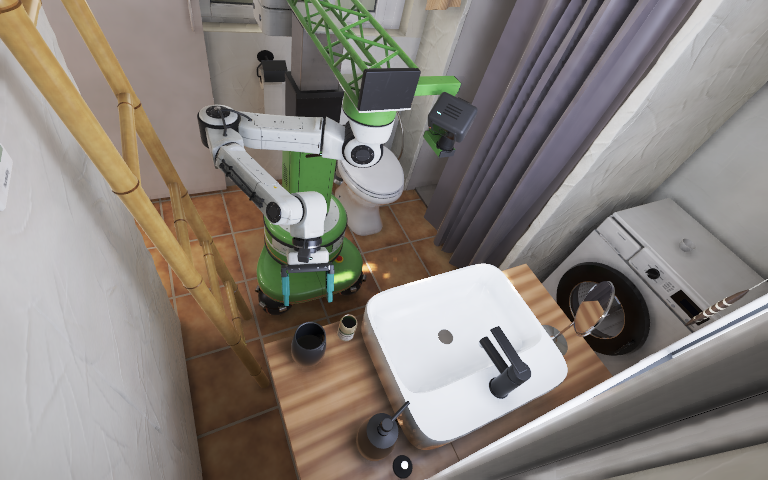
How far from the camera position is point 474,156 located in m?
1.932

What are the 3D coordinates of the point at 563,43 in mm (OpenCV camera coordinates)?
(674, -738, 1402)

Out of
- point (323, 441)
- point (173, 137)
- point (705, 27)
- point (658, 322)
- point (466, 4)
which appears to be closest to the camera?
point (323, 441)

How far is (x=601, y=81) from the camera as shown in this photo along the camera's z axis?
4.368 feet

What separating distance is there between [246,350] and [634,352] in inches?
67.51

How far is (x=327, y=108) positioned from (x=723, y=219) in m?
1.853

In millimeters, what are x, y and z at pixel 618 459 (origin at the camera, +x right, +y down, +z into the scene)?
(106, 99, 168)

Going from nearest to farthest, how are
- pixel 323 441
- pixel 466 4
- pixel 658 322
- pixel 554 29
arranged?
pixel 323 441, pixel 554 29, pixel 658 322, pixel 466 4

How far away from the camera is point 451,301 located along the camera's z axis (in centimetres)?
118.3

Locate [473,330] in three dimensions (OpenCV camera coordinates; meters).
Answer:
(0.272, 0.275, 1.136)

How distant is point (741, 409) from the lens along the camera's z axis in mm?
142

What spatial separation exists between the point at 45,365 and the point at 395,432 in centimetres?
63.2

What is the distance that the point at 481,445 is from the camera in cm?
95.2

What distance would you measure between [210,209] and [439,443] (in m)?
2.002

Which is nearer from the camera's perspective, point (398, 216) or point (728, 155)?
point (728, 155)

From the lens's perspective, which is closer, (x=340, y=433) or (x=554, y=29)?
(x=340, y=433)

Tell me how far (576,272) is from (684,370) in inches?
75.43

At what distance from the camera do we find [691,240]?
170.0 cm

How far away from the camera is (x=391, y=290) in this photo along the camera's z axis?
1.043m

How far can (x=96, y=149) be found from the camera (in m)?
0.591

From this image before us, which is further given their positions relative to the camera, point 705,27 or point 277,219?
point 705,27

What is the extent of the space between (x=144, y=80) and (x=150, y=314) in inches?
47.04

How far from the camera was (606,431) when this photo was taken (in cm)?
20.4
